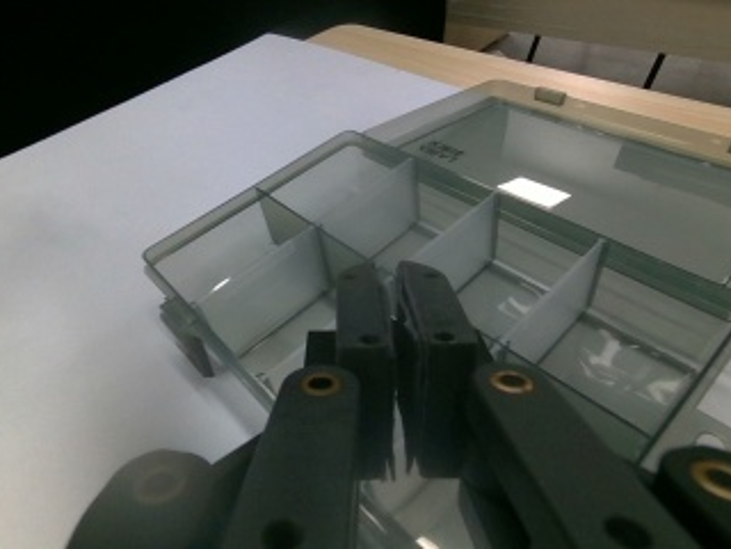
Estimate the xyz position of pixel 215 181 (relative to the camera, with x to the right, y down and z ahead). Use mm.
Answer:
(-101, -62, 330)

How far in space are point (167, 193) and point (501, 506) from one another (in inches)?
12.41

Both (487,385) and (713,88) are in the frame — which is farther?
(713,88)

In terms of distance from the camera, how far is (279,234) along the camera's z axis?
25.2cm

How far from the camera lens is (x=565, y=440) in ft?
0.196

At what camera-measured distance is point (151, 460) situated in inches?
2.35

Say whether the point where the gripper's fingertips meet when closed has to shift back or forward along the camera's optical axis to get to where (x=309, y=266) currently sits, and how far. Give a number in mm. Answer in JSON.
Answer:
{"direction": "forward", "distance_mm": 114}

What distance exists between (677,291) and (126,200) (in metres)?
0.317

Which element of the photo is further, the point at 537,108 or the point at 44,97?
the point at 44,97

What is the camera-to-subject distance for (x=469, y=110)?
0.332 metres

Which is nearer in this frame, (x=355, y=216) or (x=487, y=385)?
(x=487, y=385)

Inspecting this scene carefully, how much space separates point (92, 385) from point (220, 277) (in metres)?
0.076

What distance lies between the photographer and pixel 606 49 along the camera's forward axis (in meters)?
1.891

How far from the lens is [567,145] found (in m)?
0.298

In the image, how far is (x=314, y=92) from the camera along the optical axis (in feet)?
1.323

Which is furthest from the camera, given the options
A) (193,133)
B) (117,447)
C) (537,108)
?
(193,133)

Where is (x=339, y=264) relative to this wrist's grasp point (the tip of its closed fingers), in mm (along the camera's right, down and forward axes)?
(-16, -11, 108)

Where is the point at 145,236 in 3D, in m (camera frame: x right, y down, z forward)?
(-0.135, -0.023, 0.298)

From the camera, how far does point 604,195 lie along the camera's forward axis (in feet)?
0.871

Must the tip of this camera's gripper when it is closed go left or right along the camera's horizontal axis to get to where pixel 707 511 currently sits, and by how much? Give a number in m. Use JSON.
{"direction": "right", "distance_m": 0.032}

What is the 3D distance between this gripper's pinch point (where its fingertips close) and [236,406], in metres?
0.120

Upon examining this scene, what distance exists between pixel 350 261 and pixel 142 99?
1.132ft

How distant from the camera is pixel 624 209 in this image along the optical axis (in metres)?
0.257

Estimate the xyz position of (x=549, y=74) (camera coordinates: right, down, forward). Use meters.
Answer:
(0.153, -0.168, 0.420)

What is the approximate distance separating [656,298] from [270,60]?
39.8 cm

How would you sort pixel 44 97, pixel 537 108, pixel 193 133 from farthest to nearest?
pixel 44 97
pixel 193 133
pixel 537 108

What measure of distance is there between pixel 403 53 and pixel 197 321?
15.50 inches
